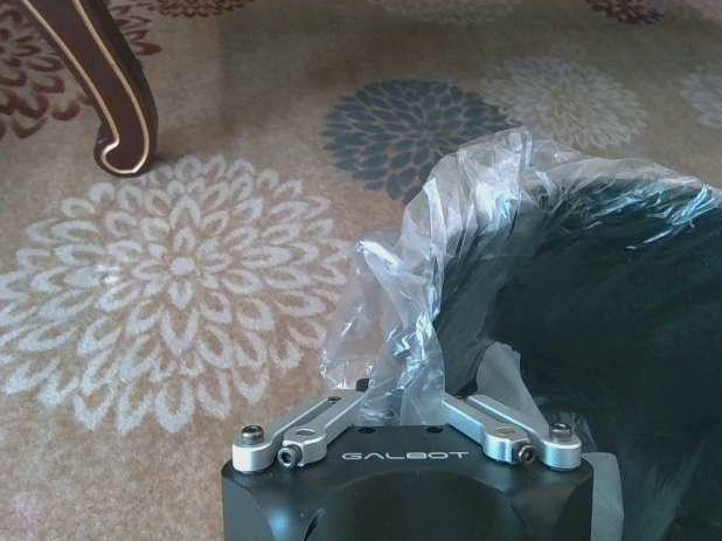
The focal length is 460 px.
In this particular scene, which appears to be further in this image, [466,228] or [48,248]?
[48,248]

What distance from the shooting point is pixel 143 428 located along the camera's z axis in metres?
0.478

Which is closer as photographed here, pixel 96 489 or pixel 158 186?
pixel 96 489

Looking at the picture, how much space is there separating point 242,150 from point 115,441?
1.580 ft

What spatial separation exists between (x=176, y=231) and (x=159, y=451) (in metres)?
0.305

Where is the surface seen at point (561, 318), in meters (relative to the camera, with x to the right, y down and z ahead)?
(0.106, 0.025, 0.240)

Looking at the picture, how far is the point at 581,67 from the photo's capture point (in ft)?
3.381

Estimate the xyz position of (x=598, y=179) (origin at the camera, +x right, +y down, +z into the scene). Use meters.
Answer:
(0.104, -0.040, 0.201)

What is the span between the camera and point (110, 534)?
41.6 centimetres

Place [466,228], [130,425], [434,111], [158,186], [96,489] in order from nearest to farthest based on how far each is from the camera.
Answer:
1. [466,228]
2. [96,489]
3. [130,425]
4. [158,186]
5. [434,111]

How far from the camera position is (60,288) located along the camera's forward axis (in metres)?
0.576

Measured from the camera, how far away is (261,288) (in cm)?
59.9

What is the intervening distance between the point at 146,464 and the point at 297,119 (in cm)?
60.3

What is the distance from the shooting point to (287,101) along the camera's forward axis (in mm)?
862

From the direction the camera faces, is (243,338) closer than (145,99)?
Yes

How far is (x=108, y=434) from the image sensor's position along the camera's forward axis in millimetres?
471

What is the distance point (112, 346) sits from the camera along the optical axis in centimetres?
53.3

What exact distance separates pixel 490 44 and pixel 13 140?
964 millimetres

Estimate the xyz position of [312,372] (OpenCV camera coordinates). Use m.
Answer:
(-0.056, 0.117, 0.531)

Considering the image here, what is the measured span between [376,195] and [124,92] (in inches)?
14.70

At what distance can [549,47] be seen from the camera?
42.51 inches

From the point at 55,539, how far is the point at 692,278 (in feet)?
1.749

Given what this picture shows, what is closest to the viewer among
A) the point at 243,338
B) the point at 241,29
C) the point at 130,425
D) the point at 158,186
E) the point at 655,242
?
the point at 655,242
